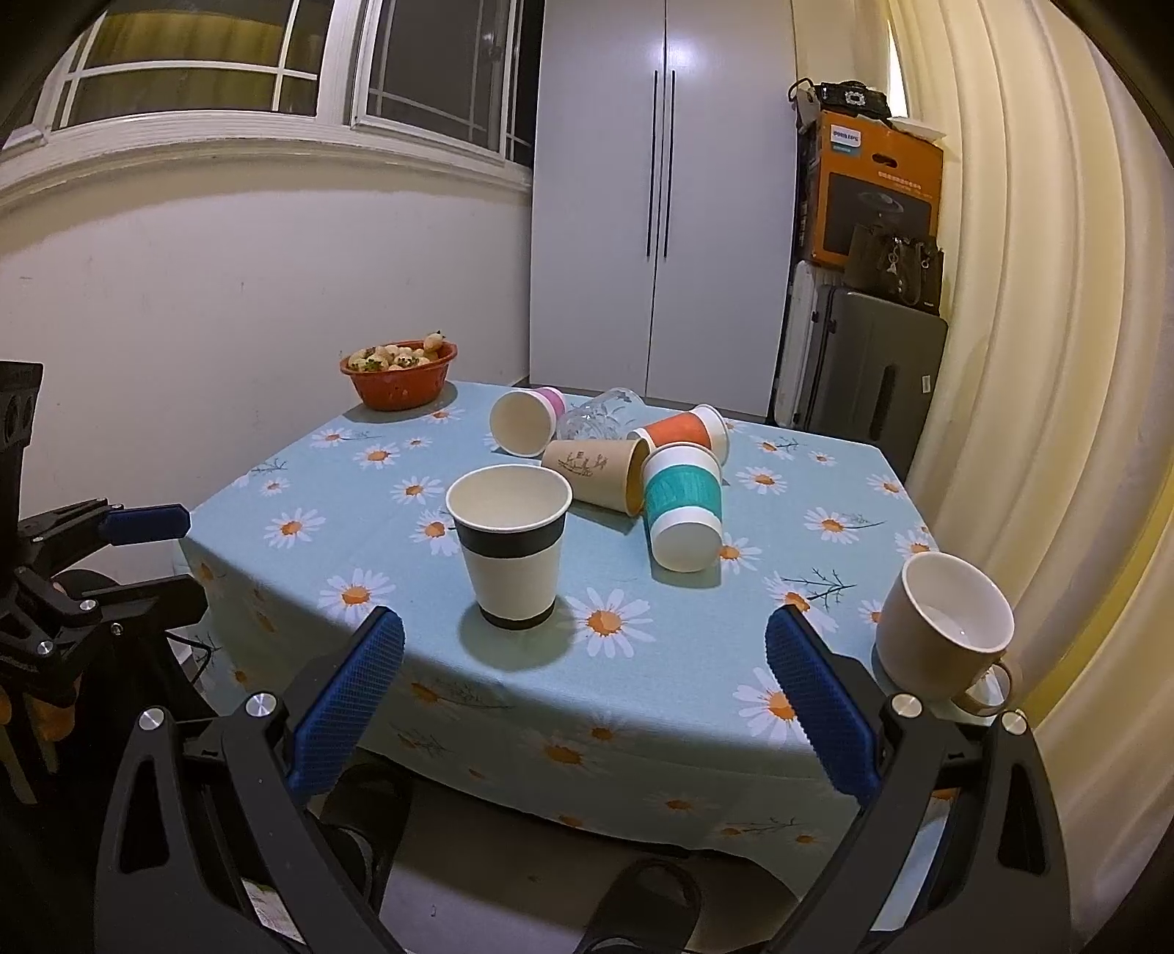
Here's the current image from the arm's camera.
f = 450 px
What distance separates the beige mug at (x=960, y=617) from the camera? Answer in inches. No need to be exact. Number only.

10

Along whichever side is longest, how long is the black-banded paper cup at (x=507, y=511)? Answer in inches. No need to be exact. Number only.

4

Between the red bowl at (x=405, y=389) and the black-banded paper cup at (x=507, y=511), which is nearer the lens?

black-banded paper cup

depth from camera for the teal-banded cup at (x=682, y=475)
Answer in inches. No need to be exact. Number only.

14

More than 5 inches wide: is that true of the black-banded paper cup at (x=507, y=511)? Write 1 for yes and 0 for no.

0

How far is the red bowl at (x=405, y=389) away from the teal-banded cup at (x=682, y=475)? Answer in inches. No need to be exact. Number only.

17

